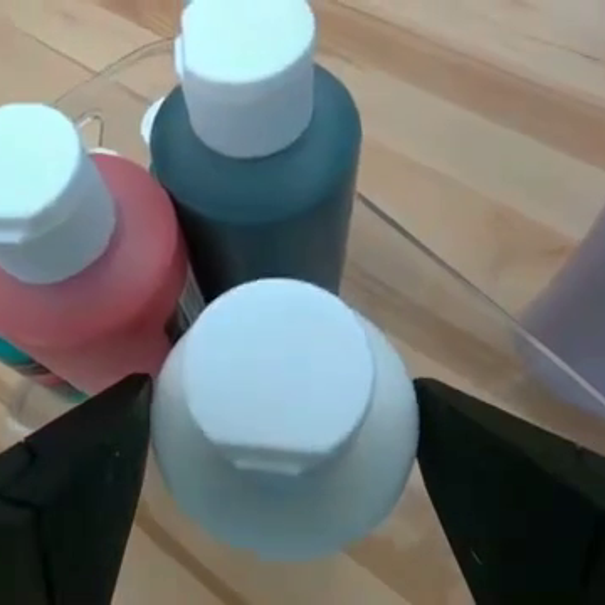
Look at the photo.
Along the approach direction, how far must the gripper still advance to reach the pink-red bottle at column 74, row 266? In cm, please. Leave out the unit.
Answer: 0.8
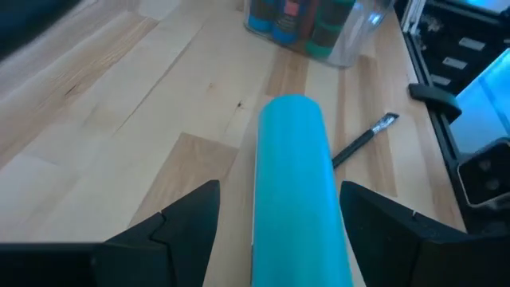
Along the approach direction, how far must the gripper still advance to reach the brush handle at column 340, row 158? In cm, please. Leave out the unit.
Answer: 10.2
